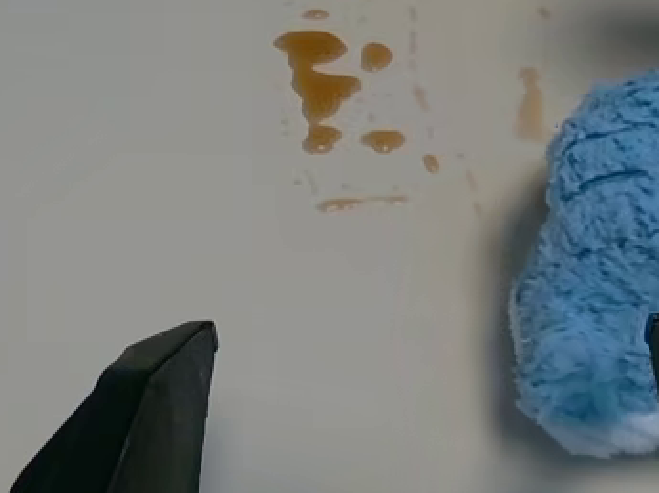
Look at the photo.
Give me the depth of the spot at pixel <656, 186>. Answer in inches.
6.5 in
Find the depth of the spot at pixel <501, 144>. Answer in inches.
10.0 in
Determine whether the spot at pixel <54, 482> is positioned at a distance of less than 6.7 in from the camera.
Yes
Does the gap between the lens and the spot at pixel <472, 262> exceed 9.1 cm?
Yes
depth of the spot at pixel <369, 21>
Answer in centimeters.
30.4 cm
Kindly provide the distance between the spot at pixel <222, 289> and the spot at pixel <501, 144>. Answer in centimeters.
10.6 cm
